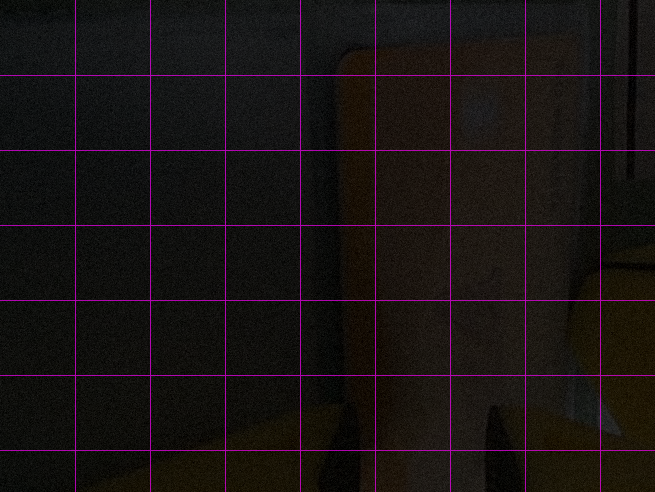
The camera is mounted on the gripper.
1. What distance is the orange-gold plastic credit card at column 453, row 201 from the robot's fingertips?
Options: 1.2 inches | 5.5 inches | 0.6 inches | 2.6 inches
1.2 inches
